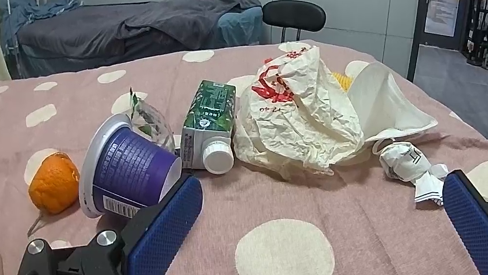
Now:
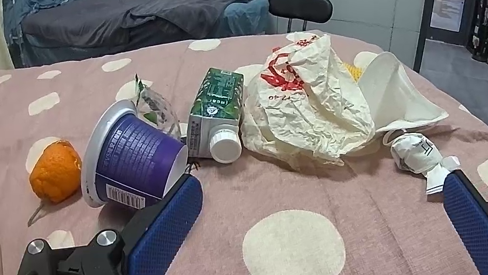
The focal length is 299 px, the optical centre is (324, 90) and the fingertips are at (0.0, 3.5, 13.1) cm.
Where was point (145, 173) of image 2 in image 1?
[140, 184]
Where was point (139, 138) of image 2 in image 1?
[134, 151]
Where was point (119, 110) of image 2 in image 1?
[115, 124]
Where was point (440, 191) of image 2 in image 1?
[428, 198]
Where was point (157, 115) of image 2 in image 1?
[151, 127]
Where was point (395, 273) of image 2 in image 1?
out of view
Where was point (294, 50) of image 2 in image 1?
[284, 62]
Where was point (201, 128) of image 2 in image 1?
[194, 140]
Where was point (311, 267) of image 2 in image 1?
out of view
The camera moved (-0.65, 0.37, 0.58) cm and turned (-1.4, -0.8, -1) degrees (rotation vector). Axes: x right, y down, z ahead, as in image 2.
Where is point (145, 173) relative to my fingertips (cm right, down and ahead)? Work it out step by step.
In image 1: (140, 184)
Lens distortion: too large to triangulate
Depth by eye ≈ 17.0 cm
Right of the camera ≈ -12.1 cm
Down from the camera ≈ 5.6 cm
Offset = (right, down, depth) - fingertips = (-12.1, 5.6, 17.0) - (0.0, 3.5, 13.1) = (-12.1, 2.1, 3.9) cm
Between the fingers? no
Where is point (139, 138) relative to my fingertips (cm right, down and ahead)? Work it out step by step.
In image 1: (134, 151)
Lens distortion: too large to triangulate
Depth by eye ≈ 18.0 cm
Right of the camera ≈ -13.1 cm
Down from the camera ≈ 3.4 cm
Offset = (right, down, depth) - fingertips = (-13.1, 3.4, 18.0) - (0.0, 3.5, 13.1) = (-13.1, -0.1, 4.9) cm
Between the fingers? no
